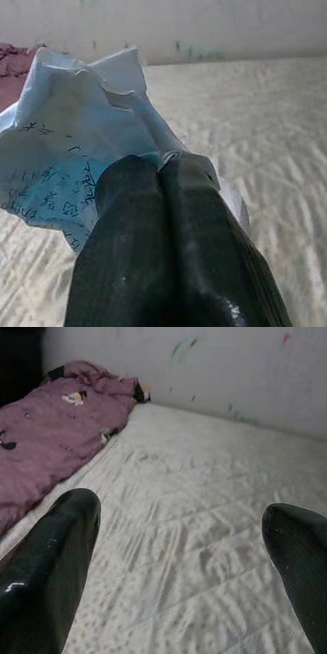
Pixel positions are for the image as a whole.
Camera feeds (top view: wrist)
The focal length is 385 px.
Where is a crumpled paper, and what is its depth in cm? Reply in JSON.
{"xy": [52, 161], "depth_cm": 10.7}
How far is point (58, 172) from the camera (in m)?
0.11
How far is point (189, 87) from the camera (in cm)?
108.0
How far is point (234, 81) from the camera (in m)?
1.07
